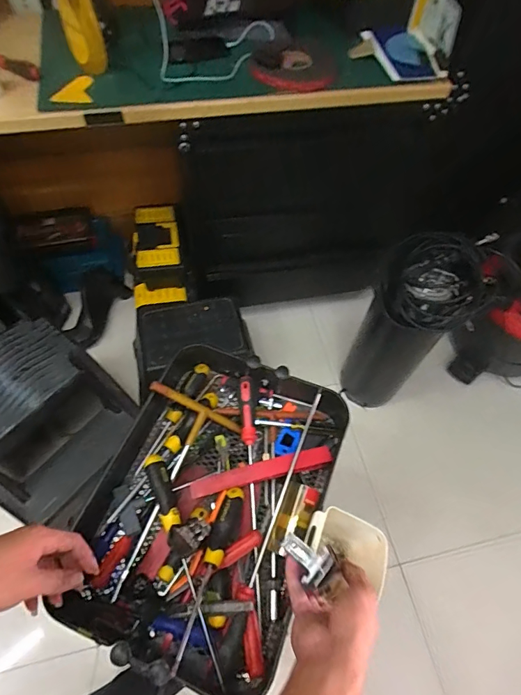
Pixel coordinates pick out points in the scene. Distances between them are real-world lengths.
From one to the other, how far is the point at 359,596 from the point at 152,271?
126.0cm

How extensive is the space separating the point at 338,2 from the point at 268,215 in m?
0.518

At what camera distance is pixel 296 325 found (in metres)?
1.587

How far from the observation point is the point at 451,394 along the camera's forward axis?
1558mm

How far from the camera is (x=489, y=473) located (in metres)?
1.421

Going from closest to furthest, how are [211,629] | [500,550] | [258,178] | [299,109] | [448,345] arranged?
[211,629] → [299,109] → [258,178] → [500,550] → [448,345]

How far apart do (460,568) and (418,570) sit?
121mm

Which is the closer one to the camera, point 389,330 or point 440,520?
point 389,330

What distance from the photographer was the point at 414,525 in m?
1.328

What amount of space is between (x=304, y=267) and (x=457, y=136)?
57.9cm

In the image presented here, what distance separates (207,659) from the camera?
21.83 inches

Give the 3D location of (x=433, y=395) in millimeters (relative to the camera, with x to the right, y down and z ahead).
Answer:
(653, 183, 1597)

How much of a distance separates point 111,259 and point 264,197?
2.269 ft

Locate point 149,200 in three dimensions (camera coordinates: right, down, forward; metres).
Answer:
(-0.466, -0.618, 1.778)

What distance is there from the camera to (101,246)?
1585 millimetres

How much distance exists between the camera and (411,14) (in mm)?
1029

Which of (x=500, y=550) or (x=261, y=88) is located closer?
(x=261, y=88)

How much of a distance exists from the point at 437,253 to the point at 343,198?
1.211 feet

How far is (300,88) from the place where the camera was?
92.7 centimetres

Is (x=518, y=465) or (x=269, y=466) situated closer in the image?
(x=269, y=466)

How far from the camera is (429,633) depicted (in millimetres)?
1211

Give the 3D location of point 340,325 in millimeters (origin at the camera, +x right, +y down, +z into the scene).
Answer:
(296, -81, 1558)

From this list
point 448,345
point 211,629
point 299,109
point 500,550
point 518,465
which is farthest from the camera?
point 448,345
